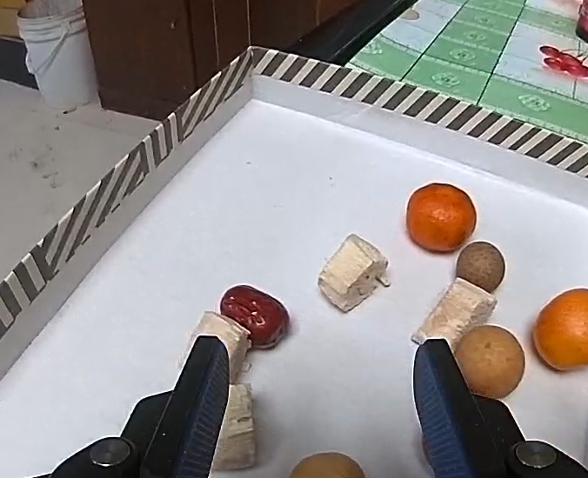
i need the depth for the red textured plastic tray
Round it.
not in this picture
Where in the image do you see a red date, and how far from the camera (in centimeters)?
x=254, y=315, 20 centimeters
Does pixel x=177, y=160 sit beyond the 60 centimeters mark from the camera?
no
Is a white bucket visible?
yes
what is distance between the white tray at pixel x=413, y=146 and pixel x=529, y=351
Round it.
approximately 14 centimeters
